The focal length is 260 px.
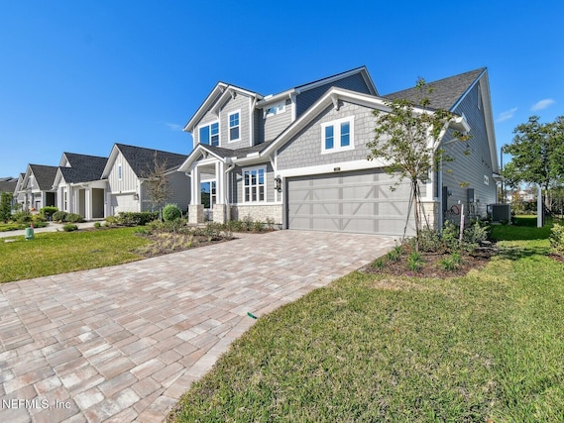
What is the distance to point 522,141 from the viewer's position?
27.0 m

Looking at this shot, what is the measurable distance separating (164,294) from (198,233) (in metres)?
6.78

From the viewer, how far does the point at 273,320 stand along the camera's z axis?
10.8 ft

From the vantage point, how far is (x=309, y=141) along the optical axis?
11.7m

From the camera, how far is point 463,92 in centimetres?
1106

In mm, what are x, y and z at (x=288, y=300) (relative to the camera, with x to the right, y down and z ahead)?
(109, 1364, 4021)

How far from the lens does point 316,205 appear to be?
38.8 feet

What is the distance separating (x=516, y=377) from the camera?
86.5 inches

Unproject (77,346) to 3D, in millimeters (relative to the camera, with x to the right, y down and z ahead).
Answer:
(-2200, 1452, 2812)

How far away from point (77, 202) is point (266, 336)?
30.3 metres

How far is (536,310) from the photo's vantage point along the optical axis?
3.47m

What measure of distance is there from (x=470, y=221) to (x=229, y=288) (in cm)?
1086

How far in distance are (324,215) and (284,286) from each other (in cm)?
720

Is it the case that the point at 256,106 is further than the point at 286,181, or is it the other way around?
the point at 256,106

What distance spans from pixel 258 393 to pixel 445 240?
650cm

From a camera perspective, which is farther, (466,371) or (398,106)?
(398,106)

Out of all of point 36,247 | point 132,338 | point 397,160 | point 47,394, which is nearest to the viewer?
point 47,394

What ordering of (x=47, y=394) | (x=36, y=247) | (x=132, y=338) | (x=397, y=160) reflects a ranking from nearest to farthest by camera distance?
(x=47, y=394), (x=132, y=338), (x=397, y=160), (x=36, y=247)

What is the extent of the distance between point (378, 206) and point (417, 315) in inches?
282

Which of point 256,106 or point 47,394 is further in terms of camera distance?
point 256,106

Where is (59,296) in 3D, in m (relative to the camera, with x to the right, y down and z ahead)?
(-3.69, 1.42, 4.34)

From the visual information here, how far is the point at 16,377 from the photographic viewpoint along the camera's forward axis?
7.58 ft

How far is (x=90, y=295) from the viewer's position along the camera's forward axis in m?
4.36
